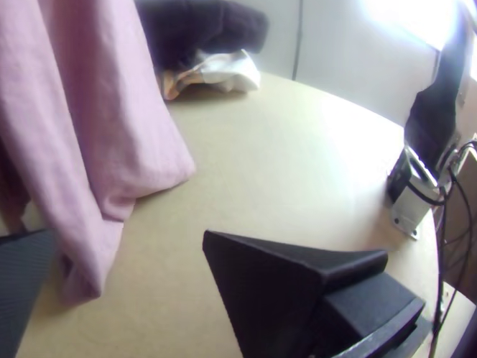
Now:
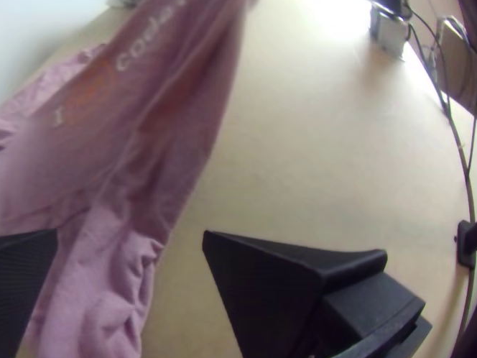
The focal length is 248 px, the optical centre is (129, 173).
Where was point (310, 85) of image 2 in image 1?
hidden
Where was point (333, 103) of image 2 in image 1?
hidden
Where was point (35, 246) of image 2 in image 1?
on the gripper
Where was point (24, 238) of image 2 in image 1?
on the gripper
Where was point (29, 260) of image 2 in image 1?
on the gripper
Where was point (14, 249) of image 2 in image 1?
on the gripper
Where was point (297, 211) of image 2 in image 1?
out of view
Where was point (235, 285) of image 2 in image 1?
on the gripper
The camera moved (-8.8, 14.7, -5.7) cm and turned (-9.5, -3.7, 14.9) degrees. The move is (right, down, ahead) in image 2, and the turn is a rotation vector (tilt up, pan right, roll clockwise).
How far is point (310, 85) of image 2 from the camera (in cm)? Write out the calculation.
Same point in image 1: hidden, so can't triangulate
Estimated depth ≈ 21.1 cm
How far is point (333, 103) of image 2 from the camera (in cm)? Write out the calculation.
Same point in image 1: hidden, so can't triangulate
Estimated depth ≈ 18.8 cm
